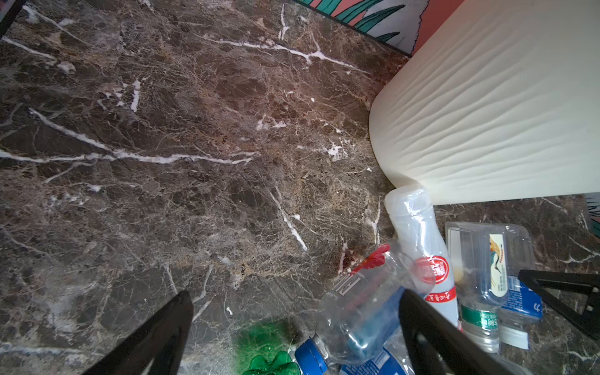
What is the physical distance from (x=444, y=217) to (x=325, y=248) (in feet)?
0.772

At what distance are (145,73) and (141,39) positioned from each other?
0.047 metres

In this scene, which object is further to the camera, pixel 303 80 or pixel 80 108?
pixel 303 80

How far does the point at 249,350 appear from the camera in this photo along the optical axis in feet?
0.749

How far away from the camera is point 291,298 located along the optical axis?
0.254 meters

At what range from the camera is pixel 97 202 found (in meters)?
0.216

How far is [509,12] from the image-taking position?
169mm

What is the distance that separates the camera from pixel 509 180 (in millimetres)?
217

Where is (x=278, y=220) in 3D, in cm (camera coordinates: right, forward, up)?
(-2.1, 27.1, -4.6)

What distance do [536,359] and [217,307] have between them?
53.3cm

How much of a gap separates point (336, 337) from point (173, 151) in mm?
261

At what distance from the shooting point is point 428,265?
0.271 m

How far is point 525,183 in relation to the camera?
0.697ft

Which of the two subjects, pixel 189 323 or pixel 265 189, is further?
pixel 265 189

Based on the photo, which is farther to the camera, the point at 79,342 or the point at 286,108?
the point at 286,108

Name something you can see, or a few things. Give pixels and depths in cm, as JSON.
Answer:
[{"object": "bin wall", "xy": [486, 113], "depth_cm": 19.5}, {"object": "white red-capped bottle", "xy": [419, 246], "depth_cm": 27.4}]

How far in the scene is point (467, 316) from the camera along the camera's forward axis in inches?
11.99

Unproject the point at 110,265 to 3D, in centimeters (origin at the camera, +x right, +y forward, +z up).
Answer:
(-18.2, 20.7, -7.8)
